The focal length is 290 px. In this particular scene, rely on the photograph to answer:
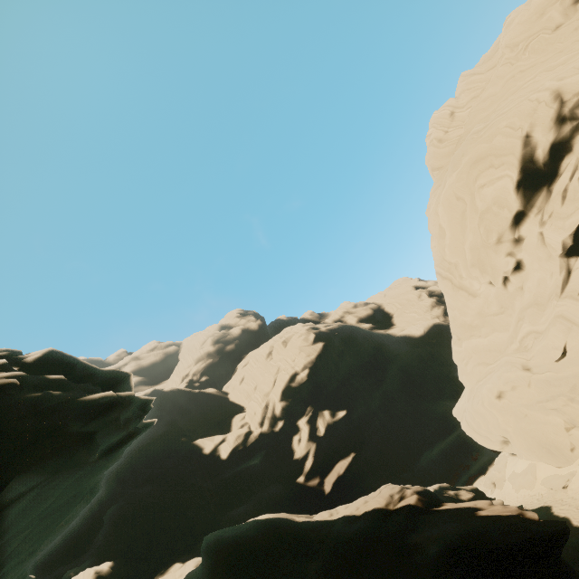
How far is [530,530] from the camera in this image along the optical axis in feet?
31.9

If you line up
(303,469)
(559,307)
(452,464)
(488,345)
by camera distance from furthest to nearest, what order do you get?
(452,464) → (303,469) → (488,345) → (559,307)

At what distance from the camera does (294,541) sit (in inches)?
518

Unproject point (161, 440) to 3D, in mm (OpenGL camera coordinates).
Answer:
(-22717, -26731, -51375)

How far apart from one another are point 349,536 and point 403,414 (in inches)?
1761

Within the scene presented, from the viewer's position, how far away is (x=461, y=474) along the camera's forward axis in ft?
143

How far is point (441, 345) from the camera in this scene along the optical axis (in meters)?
71.8

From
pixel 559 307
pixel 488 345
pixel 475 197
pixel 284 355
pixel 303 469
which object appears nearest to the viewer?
pixel 559 307

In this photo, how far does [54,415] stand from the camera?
6.66 metres

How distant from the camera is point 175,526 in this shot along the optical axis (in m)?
35.5

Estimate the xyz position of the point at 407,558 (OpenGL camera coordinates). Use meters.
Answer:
(4.29, -9.78, -10.52)

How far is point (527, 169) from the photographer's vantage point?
71.0ft

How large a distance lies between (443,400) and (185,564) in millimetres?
47577

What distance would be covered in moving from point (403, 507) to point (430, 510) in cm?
113

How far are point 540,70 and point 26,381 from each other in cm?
4173

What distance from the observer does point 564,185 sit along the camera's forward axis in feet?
66.8

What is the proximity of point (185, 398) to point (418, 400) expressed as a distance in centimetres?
4592

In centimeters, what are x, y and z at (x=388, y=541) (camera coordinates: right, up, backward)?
(392, -996, -1145)

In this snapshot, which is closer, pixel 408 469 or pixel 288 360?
pixel 408 469

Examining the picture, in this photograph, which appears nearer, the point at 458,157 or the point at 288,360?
the point at 458,157

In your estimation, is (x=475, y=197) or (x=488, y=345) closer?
(x=475, y=197)

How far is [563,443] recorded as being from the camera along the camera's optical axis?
63.0 feet

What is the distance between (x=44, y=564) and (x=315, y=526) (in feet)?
145
